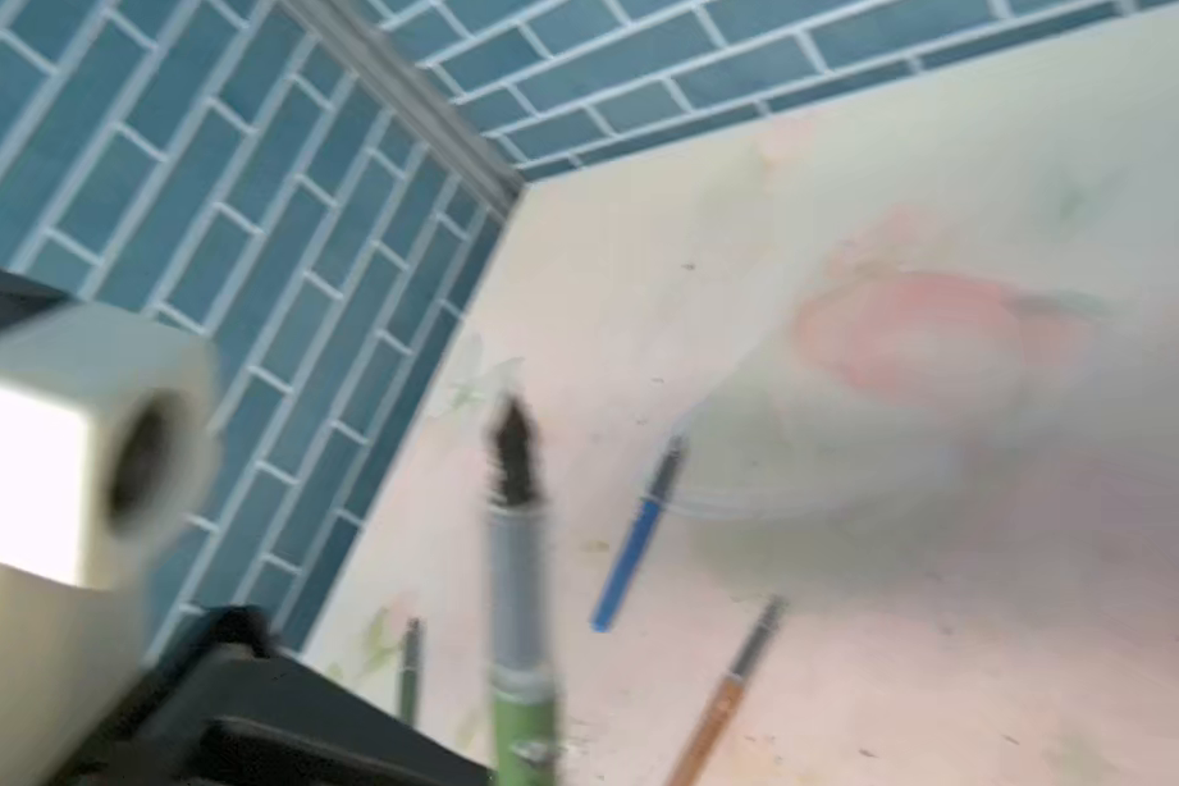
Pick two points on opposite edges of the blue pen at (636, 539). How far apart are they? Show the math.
Physical size: about 12.3 cm
Edge pixels: (596, 631), (682, 439)
Size in the image = sqrt((682 - 596)^2 + (631 - 439)^2) = 210 px
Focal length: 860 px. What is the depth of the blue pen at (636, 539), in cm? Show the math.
Depth = focal length * physical size / size in the image = 860 * 12.3 / 210 = 50.4 cm
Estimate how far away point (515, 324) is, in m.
0.736
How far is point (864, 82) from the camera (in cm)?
58.9
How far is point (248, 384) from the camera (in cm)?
72.7
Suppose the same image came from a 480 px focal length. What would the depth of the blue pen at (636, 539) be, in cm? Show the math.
Depth = focal length * physical size / size in the image = 480 * 12.3 / 210 = 28.1 cm
